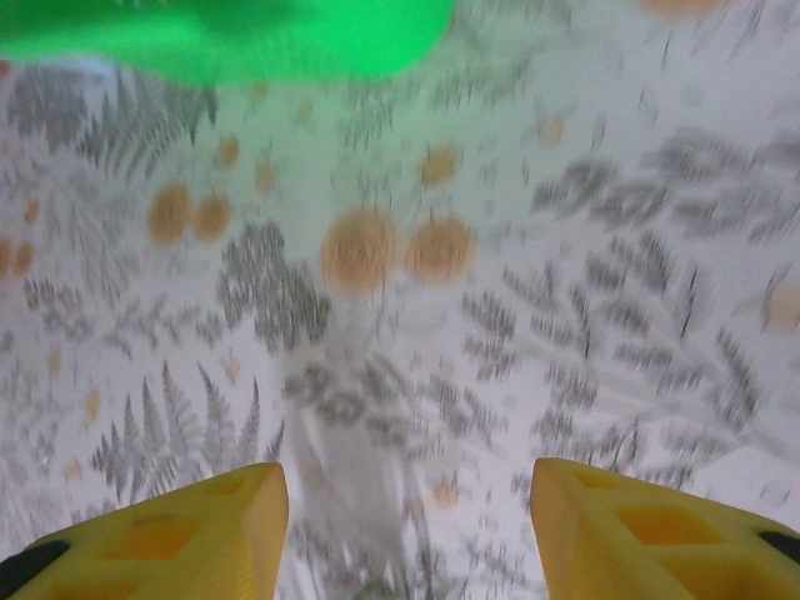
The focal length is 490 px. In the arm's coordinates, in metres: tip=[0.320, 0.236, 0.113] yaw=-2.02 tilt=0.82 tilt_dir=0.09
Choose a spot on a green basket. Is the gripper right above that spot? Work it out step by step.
Green basket: at (168, 36)
Going straight down, the gripper lands at: (537, 452)
Offset right in the picture ≈ -0.087 m
Offset up in the picture ≈ 0.138 m
Picture right, in the arm's axes = (cos(yaw), sin(yaw)) = (cos(-2.02), sin(-2.02)) = (-0.434, -0.901)
Picture up, in the arm's axes = (-sin(yaw), cos(yaw)) = (0.901, -0.434)
Move = offset right · picture right + offset up · picture up = -0.087 · (-0.434, -0.901) + 0.138 · (0.901, -0.434) = (0.162, 0.018) m
Target = tip + move = (0.320, 0.236) + (0.162, 0.018) = (0.482, 0.254) m
Length of the move = √(0.162² + 0.018²) = 0.163 m
Lined up (within 0.02 m)? 0.163 ≥ 0.02, so no
